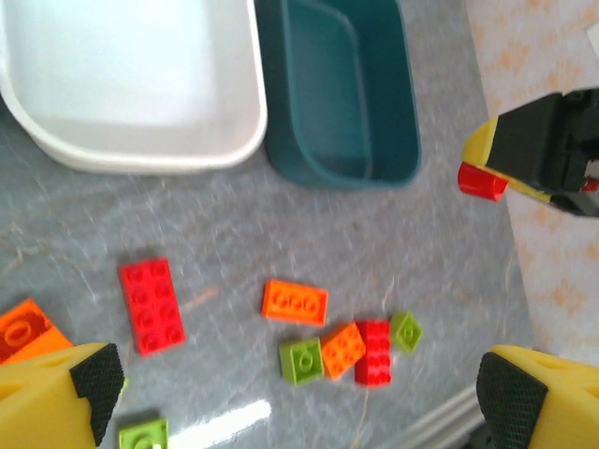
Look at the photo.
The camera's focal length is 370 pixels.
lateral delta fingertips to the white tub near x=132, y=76 Left 13.4 centimetres
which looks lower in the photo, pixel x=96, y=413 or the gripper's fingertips Pixel x=96, y=413
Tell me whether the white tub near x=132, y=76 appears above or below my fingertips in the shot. Above
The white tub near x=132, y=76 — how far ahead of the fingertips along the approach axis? 24.1 centimetres
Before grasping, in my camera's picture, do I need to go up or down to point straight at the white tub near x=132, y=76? Up
